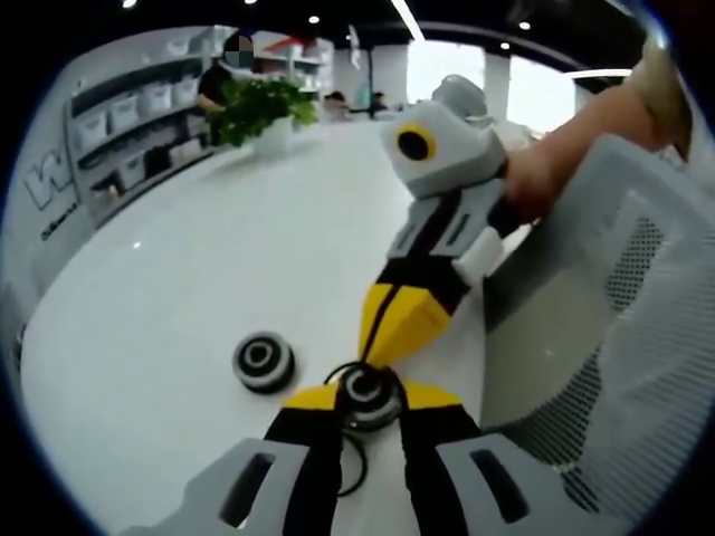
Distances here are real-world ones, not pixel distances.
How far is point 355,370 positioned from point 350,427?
1.37 inches

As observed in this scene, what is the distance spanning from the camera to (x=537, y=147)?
14.3cm

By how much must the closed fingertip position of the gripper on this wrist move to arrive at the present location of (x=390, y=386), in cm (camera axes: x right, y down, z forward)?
(1.0, 0.6, 0.9)

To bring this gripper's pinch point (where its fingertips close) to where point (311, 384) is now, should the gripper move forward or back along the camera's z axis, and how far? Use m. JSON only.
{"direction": "forward", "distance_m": 0.028}

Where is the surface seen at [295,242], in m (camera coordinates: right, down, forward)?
(-0.083, -0.037, 0.270)

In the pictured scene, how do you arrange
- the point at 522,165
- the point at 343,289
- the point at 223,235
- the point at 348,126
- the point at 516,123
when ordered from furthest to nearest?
the point at 516,123, the point at 348,126, the point at 223,235, the point at 343,289, the point at 522,165

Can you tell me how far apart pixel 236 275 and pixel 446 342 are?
215 mm

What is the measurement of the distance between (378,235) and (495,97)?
17.147 ft

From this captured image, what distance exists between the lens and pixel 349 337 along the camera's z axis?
0.173 metres

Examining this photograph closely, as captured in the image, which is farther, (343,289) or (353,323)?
(343,289)

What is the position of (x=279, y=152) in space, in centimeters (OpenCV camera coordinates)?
(-27.6, -39.1, 65.4)

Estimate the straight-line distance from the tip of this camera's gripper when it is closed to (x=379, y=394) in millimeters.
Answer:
10

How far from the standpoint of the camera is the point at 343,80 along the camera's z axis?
3528 mm

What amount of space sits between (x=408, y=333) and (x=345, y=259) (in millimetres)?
141

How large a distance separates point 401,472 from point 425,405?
63 mm

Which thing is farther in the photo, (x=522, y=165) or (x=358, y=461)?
(x=522, y=165)

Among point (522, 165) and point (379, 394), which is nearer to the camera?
point (379, 394)

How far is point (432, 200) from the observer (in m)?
0.168

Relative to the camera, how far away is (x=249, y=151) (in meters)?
0.835

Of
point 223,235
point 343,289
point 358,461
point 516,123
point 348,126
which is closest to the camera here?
point 358,461

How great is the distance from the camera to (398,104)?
3.694 m

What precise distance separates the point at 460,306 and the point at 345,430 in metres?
0.135

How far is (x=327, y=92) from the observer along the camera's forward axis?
3.209 m

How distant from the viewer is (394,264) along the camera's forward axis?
15.7 cm

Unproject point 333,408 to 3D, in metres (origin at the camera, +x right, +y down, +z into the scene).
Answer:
(-0.013, 0.052, 0.081)

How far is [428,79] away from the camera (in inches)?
131.63

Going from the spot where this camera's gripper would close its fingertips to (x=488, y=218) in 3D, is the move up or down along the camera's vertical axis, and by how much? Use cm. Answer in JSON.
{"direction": "up", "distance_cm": 8.9}
